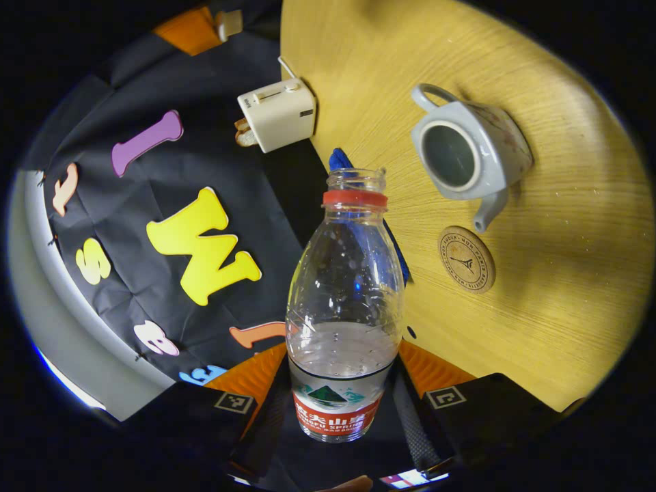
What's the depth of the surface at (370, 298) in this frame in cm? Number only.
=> 9
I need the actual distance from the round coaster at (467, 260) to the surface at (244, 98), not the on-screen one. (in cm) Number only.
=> 51
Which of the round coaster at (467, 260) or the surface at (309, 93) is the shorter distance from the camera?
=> round coaster at (467, 260)
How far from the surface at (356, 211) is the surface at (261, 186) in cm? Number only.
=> 53
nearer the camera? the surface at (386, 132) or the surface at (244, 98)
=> surface at (386, 132)
